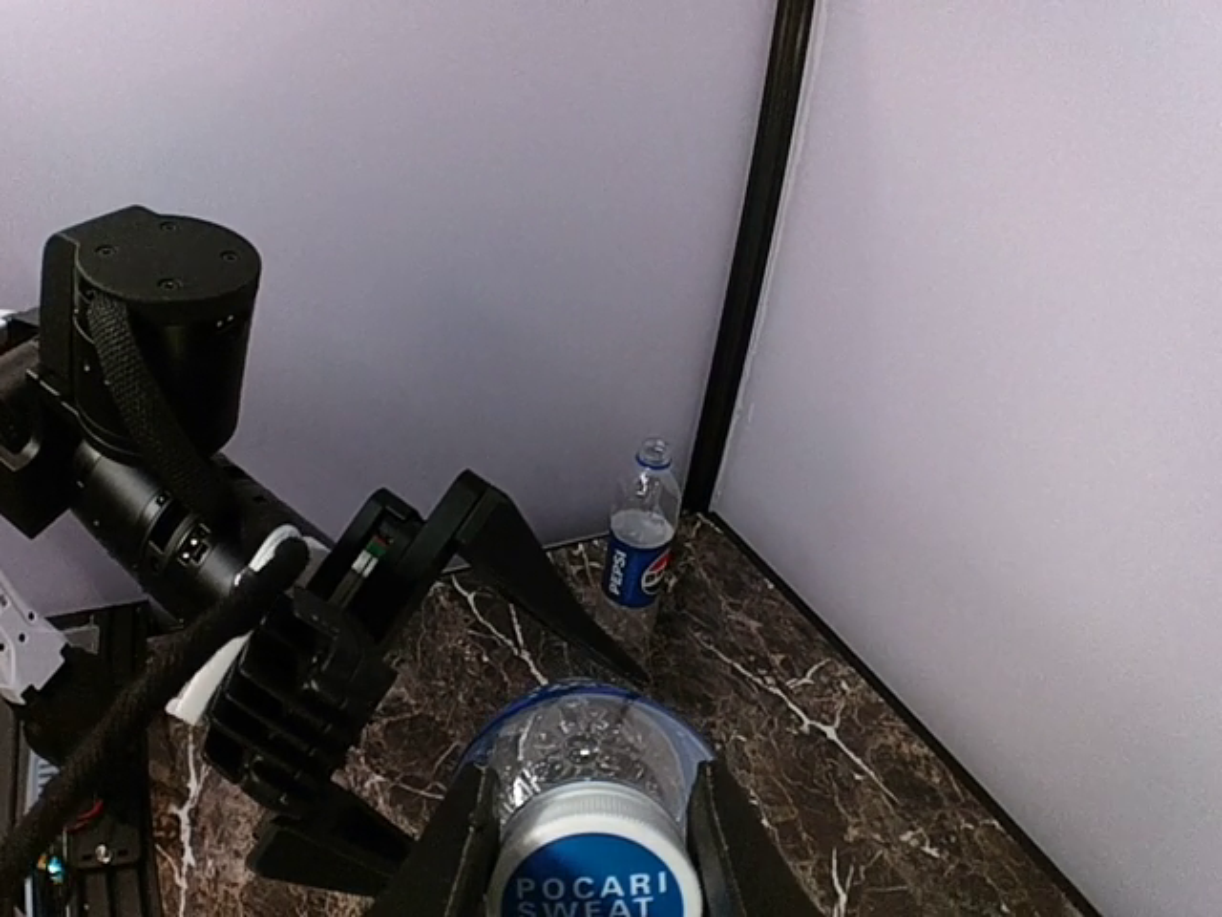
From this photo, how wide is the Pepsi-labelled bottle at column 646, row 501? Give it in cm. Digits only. 5.7
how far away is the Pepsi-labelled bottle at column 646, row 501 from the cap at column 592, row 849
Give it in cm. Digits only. 50.6
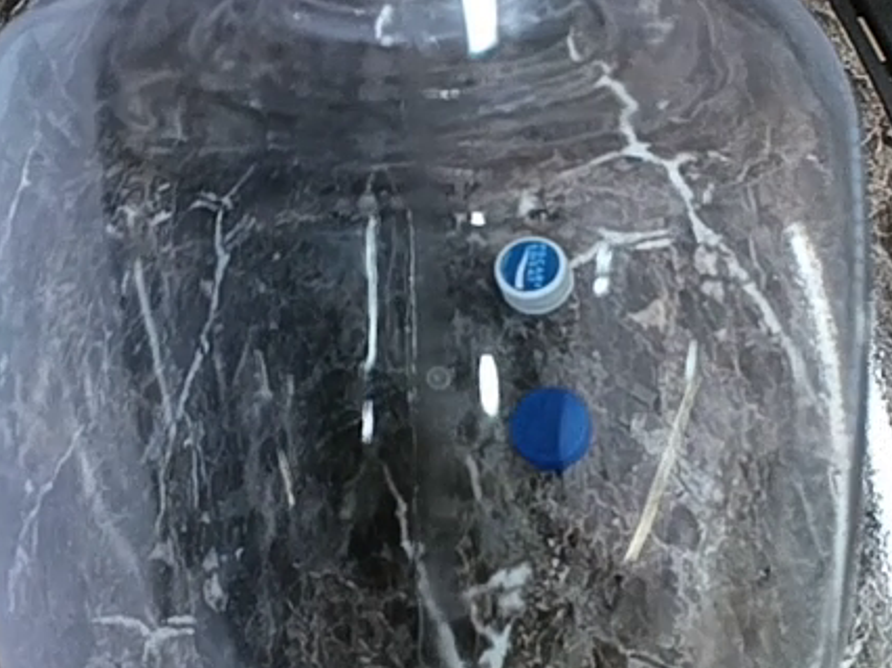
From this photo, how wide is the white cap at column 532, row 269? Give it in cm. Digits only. 3.2
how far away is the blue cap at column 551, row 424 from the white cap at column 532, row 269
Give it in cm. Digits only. 6.6
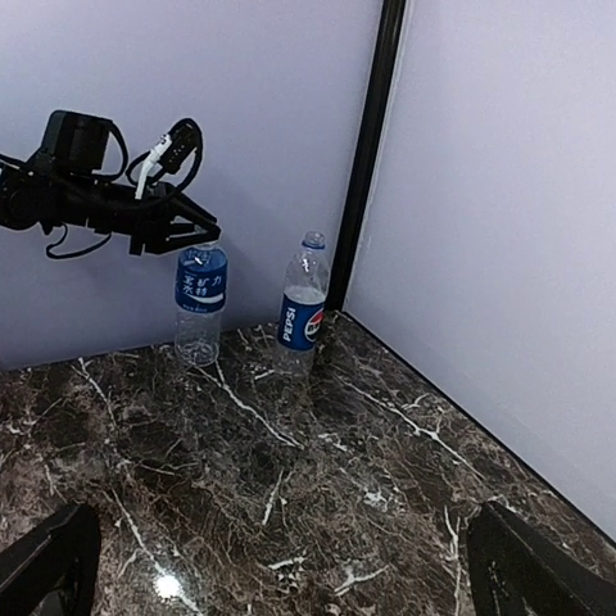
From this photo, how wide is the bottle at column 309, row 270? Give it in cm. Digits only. 5.7
